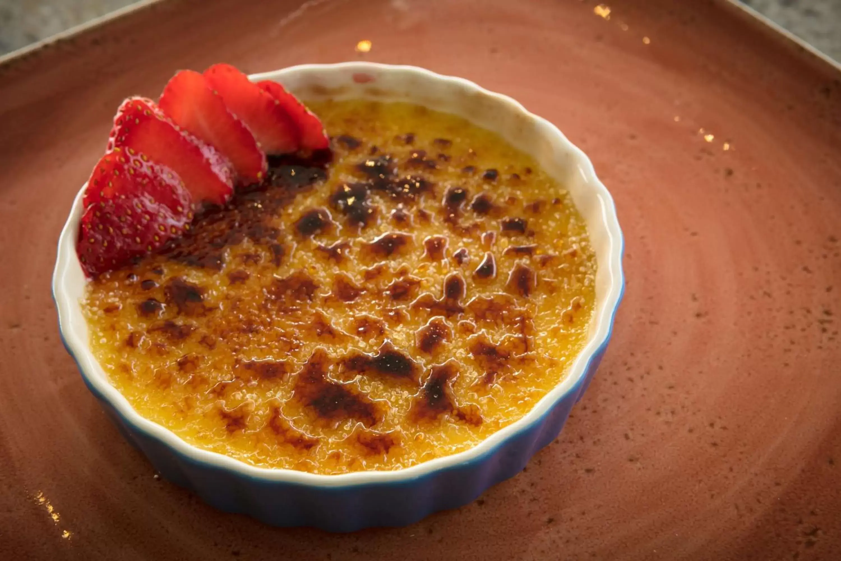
(1) How far is the custard dessert from me, looking through this camera?
Solution: 25.2 cm
(2) does the sliced strawberry at <172, 150> sit closer to the lens than the blue ceramic ramekin does
Solution: no
(3) Check whether the distance from the camera to the strawberry slice fan exceeds 50 cm.
Solution: no
(4) Point <352, 219> is how far from the camera?
Solution: 26.7 cm
(5) depth of point <494, 257>
Solution: 26.0 cm
(6) Could you estimate how far point <838, 178> is from the camera?
Solution: 29.2 cm
(7) Tell me the distance between the camera and point <141, 286>.
Solution: 25.3 cm
(8) The blue ceramic ramekin at <419, 478> to the custard dessert at <357, 298>, how far?
Solution: 5.1 cm
